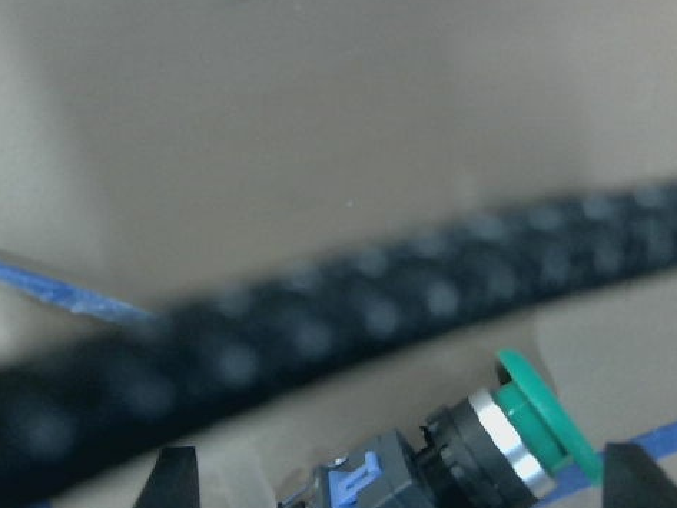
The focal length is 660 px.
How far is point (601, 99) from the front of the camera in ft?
0.58

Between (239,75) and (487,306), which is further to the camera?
(487,306)

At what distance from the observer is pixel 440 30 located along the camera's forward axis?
0.17 metres

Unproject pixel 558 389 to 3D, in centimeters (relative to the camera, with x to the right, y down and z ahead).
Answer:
(6.3, 3.9, 19.2)

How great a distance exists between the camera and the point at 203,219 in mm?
169

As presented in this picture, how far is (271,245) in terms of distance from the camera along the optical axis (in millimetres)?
173

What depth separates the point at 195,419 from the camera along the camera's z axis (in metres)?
0.18

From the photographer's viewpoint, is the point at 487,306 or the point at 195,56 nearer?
the point at 195,56

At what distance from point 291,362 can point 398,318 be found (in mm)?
31

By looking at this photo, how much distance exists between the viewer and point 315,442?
18.5cm

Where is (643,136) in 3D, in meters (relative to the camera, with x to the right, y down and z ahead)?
(0.084, -0.032, 0.180)

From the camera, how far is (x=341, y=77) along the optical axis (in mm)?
166

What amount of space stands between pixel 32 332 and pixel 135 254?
33 millimetres

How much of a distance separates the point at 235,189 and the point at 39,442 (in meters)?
0.08

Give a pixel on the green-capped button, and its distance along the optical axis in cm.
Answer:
[523,427], 16.0 cm

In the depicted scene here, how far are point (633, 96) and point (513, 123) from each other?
1.36 inches

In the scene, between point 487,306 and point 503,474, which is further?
point 487,306

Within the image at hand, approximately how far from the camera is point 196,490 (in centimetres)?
13.3
